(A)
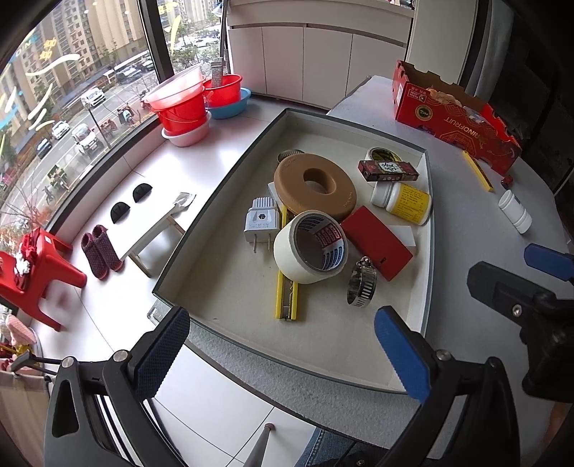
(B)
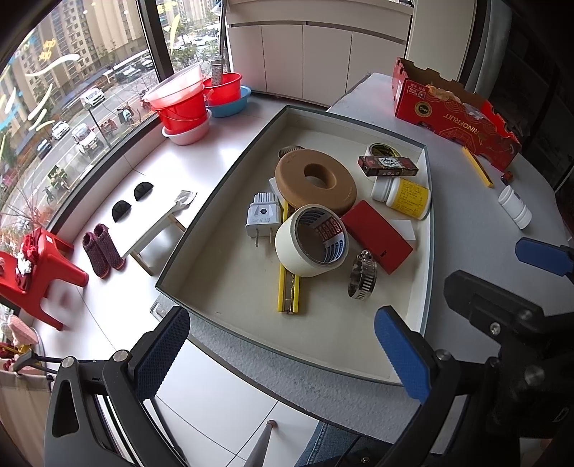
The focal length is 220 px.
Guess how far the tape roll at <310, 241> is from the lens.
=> 0.194 m
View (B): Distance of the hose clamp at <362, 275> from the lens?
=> 0.150 m
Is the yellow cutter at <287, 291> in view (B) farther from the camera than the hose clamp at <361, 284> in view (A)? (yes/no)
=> Yes
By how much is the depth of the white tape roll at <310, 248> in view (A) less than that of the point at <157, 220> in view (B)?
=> 0.464 m
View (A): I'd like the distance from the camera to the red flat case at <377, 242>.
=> 0.177 m
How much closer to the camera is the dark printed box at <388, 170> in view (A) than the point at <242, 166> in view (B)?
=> 0.032 m
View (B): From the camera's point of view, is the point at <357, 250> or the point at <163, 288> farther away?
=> The point at <357, 250>
